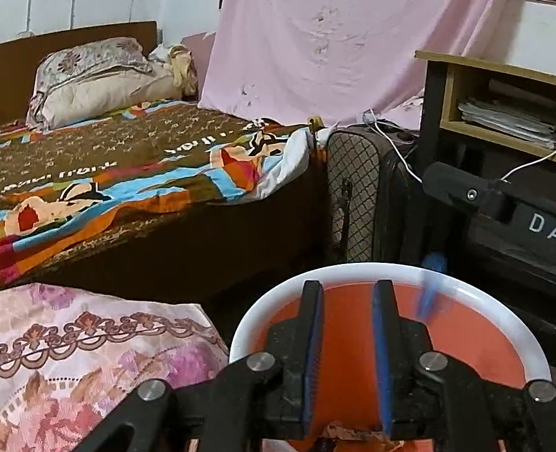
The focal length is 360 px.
Compare the depth of the surface at 507,412 and the surface at 308,230; which is closer to the camera? Answer: the surface at 507,412
Assess if the surface at 120,287 is at a larger distance from the camera than the surface at 540,322. Answer: no
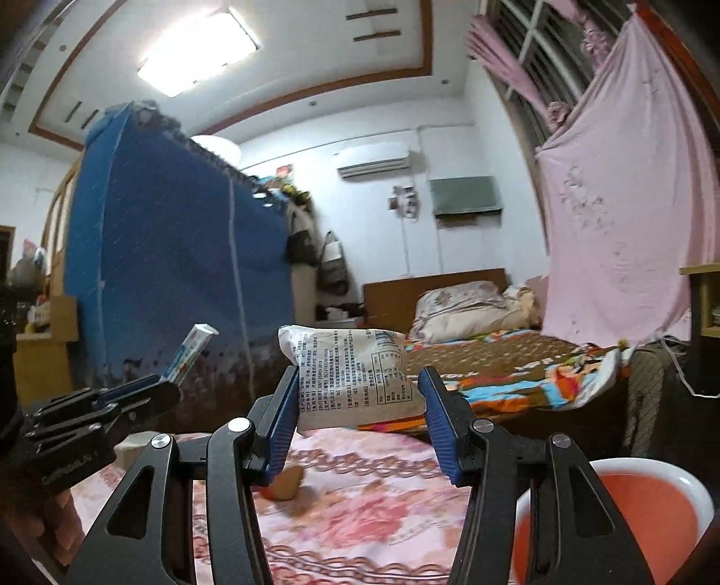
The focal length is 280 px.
Compare the depth of the surface at 155,411 and the surface at 447,97; which is closer to the camera? Answer: the surface at 155,411
Assess if the surface at 525,278 is at a larger distance from the camera than the surface at 412,100. Answer: no
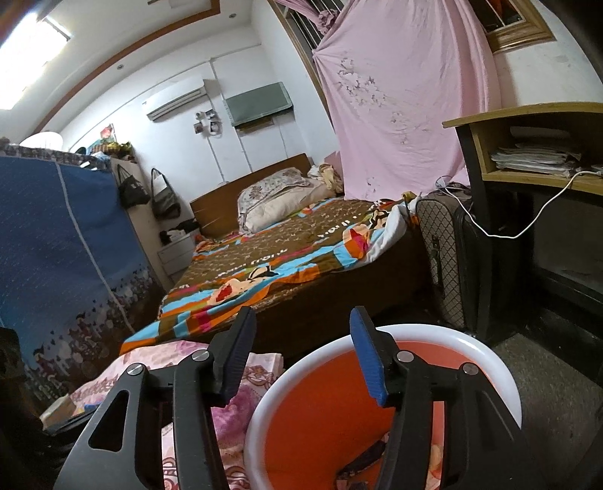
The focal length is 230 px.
Compare the depth of the surface at 266,154 and the surface at 335,414; which is closer to the camera? Answer: the surface at 335,414
Assess if the surface at 181,151 is at a larger distance from the camera than the surface at 260,271. Answer: yes
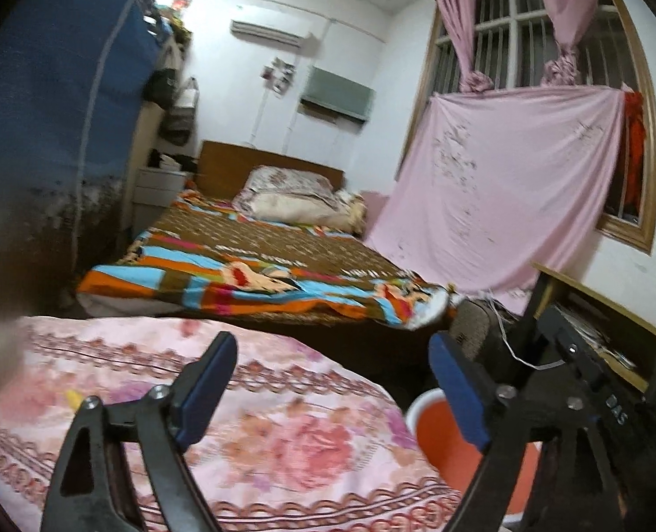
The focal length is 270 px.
Compare the depth of the surface at 321,462 and the surface at 427,250; which is closer to the camera? Answer: the surface at 321,462
Assess if the surface at 479,94 is at a larger distance from the camera than the surface at 218,313. Answer: yes
